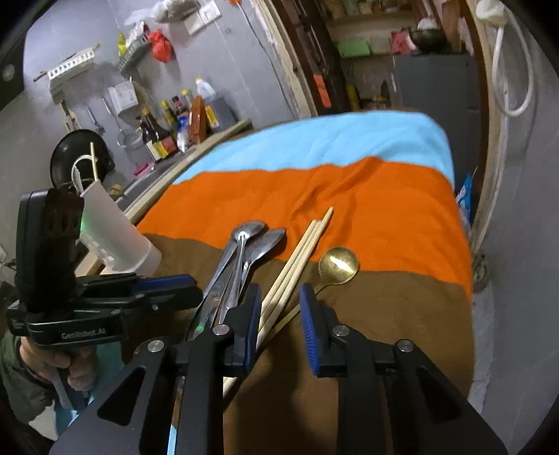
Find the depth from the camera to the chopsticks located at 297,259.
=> 6.4 inches.
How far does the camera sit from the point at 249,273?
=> 6.8 inches.
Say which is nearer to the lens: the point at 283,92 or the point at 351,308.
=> The point at 351,308.
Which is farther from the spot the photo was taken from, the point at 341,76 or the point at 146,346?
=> The point at 341,76.
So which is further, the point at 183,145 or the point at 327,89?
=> The point at 327,89.
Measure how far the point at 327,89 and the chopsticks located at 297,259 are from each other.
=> 56.8 inches.
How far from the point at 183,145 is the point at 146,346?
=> 34.8 inches.
